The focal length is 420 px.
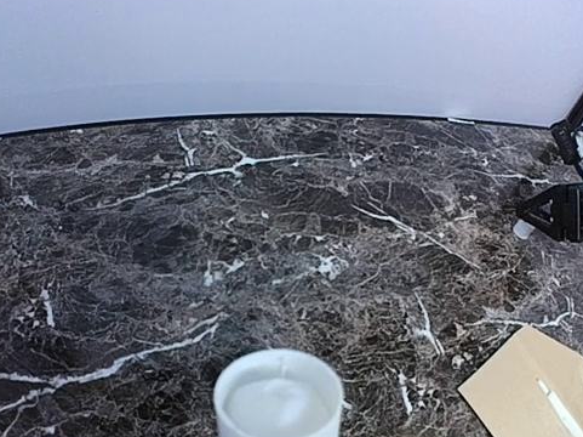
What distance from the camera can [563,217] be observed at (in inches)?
16.53

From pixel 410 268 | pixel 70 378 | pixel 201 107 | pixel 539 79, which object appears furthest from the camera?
pixel 539 79

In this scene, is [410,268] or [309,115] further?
[309,115]

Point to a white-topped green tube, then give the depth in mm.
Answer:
[278,423], 58 mm

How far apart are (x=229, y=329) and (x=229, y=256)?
0.249ft

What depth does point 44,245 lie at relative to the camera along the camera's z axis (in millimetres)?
348

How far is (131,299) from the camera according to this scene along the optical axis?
13.26 inches

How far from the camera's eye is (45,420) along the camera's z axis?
9.84 inches

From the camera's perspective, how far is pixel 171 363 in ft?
1.012

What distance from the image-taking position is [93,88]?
0.460 metres

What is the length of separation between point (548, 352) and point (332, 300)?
249 mm

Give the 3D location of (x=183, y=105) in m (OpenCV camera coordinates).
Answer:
(-0.141, -0.150, 0.523)

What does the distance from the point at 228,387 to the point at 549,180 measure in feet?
2.430

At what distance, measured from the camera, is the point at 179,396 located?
0.959 ft

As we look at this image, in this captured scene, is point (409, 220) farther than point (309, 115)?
No

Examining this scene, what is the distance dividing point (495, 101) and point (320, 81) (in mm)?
375

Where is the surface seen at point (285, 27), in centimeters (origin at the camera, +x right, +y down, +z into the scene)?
(-0.6, -24.0, 48.7)

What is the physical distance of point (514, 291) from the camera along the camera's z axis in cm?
44.2
